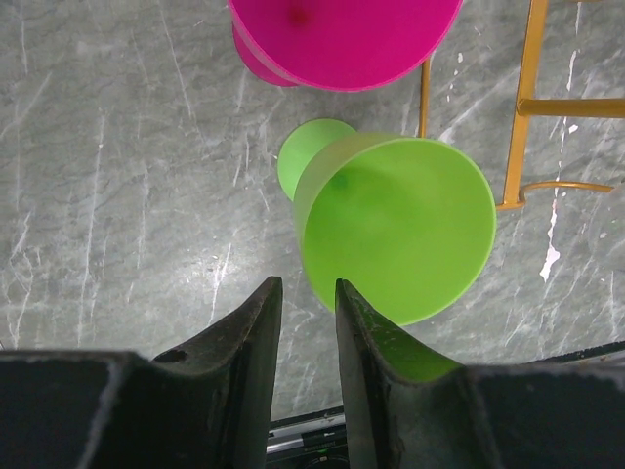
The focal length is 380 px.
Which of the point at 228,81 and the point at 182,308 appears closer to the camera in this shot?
the point at 228,81

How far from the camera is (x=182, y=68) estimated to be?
26.6cm

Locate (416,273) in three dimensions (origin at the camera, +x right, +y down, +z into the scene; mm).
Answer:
(52, 18, 190)

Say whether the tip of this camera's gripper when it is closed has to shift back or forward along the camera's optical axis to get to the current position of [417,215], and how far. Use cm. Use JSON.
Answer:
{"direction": "forward", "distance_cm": 5.3}

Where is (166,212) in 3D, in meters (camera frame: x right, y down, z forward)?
(-0.114, -0.019, 0.299)

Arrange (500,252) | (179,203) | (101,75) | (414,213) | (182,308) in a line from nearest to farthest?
1. (414,213)
2. (101,75)
3. (179,203)
4. (182,308)
5. (500,252)

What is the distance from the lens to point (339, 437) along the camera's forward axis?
415mm

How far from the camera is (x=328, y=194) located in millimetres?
260

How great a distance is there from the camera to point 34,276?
11.76 inches

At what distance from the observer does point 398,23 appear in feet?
0.49

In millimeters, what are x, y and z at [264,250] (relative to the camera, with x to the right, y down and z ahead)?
(-40, 11, 325)

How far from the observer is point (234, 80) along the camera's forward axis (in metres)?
0.28

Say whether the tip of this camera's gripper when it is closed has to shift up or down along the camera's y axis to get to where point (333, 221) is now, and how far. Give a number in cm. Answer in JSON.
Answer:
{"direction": "up", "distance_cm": 2.9}

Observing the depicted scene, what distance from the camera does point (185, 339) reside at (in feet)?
1.12

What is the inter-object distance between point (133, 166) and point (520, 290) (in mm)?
377

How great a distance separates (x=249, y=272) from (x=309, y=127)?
130 mm

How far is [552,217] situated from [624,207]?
0.264 ft

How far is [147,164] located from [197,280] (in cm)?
10.3

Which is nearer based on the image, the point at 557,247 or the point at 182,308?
the point at 182,308

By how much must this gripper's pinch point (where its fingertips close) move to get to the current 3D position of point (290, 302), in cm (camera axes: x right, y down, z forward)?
(-2.0, 4.0, 19.8)

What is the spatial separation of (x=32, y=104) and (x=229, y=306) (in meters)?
0.21

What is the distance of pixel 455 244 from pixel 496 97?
19.8cm

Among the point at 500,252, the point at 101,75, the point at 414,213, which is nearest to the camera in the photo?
the point at 414,213

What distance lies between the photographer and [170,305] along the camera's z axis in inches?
12.90

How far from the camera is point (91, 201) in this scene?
28.7 centimetres

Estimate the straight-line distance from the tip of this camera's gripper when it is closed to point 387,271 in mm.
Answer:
63

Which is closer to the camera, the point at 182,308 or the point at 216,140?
the point at 216,140
